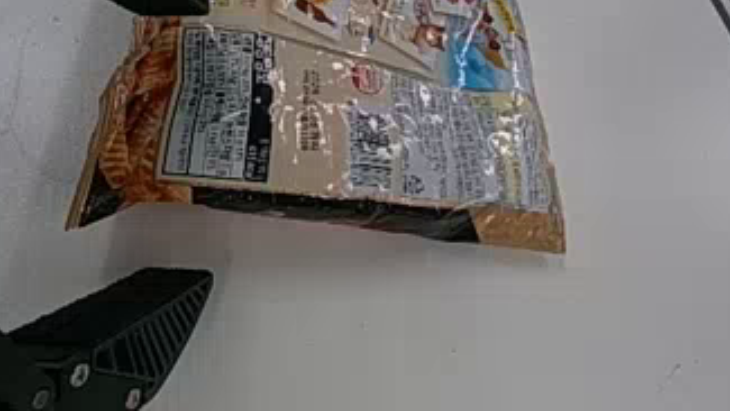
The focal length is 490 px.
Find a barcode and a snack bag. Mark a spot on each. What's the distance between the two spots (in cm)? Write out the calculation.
Barcode: pixel (369, 124), depth ≈ 20.1 cm
Snack bag: pixel (329, 102), depth ≈ 19.4 cm
Difference in the image plane ≈ 1.8 cm
Depth difference = 20.1 − 19.4 = 0.7 cm
Straight-line distance = √(difference in the image plane² + depth difference²) = √(1.8² + 0.7²) = 1.9 cm
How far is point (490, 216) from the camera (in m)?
0.22
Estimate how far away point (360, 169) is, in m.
0.19
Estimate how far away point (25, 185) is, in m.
0.18
